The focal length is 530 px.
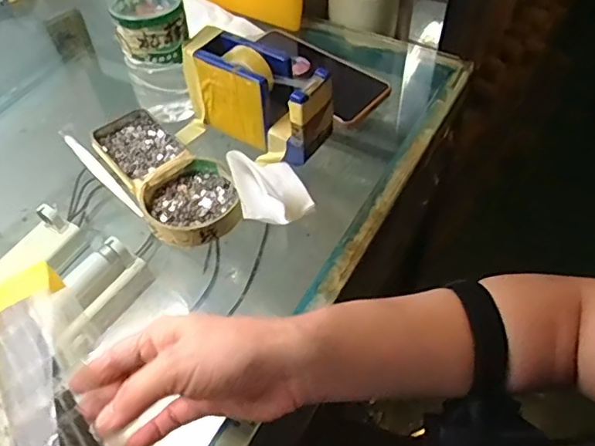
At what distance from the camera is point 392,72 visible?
0.642 meters

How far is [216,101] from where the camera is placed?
1.609ft

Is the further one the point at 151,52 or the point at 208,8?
the point at 208,8

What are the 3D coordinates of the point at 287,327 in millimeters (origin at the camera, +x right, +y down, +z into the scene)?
(-6, 57, 290)

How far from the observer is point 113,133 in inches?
20.39

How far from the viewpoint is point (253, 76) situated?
1.460ft

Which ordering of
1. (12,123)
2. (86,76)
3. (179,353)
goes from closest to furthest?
(179,353)
(12,123)
(86,76)

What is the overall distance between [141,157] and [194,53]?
108 mm

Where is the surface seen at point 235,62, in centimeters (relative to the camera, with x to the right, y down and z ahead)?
(-5.3, -13.7, 45.2)

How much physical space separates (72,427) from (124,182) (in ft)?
0.705

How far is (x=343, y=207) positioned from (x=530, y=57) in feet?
1.731

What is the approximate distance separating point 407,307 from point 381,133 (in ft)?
1.521

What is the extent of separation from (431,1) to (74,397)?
1.891 feet

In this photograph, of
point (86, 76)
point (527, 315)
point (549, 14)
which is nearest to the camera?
point (527, 315)

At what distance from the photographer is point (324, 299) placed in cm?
40.6

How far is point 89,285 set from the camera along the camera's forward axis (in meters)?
0.558

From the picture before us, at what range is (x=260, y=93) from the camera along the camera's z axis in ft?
1.477

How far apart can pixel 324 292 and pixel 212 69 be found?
216 mm

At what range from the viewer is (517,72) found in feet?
3.503

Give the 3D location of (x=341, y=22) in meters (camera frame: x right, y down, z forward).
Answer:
(0.054, -0.242, 0.645)

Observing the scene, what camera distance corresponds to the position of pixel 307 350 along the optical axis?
0.290m

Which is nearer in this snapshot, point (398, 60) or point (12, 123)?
point (398, 60)
